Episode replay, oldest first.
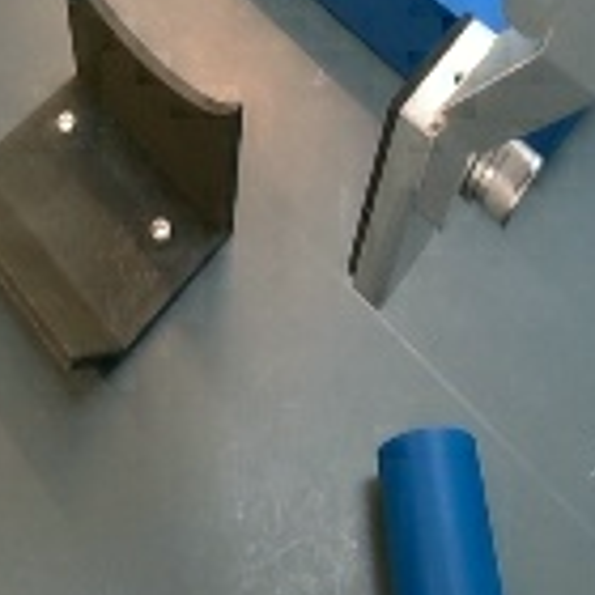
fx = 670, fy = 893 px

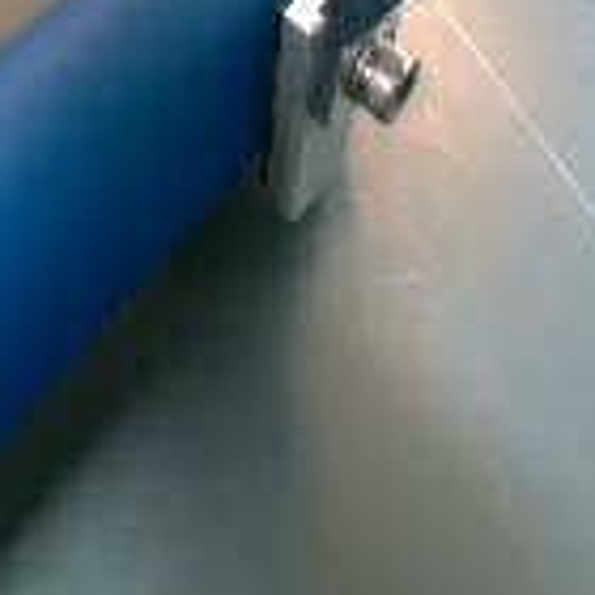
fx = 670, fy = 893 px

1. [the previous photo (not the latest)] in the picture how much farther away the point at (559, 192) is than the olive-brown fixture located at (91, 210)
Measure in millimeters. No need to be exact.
57 mm, approximately.
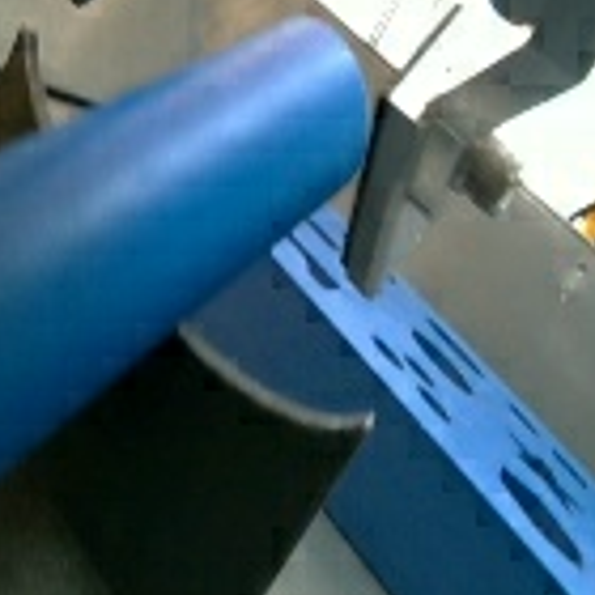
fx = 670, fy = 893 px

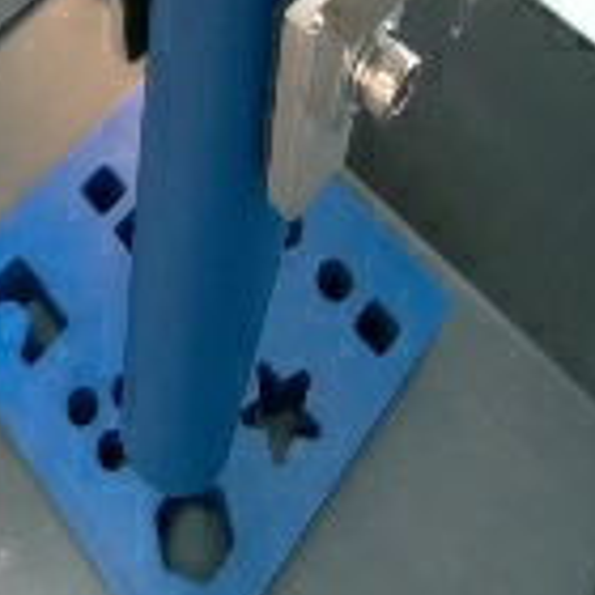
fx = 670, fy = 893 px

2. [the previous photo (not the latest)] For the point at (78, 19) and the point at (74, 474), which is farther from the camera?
I think the point at (78, 19).
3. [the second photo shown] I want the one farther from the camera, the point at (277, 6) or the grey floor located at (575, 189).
The more distant is the grey floor located at (575, 189).
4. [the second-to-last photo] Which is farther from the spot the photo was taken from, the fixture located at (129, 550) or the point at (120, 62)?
Farther: the point at (120, 62)
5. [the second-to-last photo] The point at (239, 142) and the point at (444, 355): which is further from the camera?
The point at (444, 355), by depth.
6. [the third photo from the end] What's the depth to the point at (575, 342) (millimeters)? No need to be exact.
I'd say 148 mm.
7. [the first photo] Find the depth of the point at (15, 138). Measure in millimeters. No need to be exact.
Estimated at 341 mm.
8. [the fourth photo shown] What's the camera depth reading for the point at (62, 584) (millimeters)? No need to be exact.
Its depth is about 381 mm.
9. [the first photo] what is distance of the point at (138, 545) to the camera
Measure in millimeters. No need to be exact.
I'd estimate 279 mm.
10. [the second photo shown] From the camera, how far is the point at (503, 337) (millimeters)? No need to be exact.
Approximately 146 mm.
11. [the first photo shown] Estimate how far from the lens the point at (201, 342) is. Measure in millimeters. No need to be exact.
The camera is 319 mm from the point at (201, 342).
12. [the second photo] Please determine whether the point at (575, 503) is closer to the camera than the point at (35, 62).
No.
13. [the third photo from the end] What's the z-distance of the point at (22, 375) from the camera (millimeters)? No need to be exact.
Looks like 107 mm.
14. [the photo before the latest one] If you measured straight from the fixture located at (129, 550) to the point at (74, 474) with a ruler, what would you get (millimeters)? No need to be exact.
About 20 mm apart.
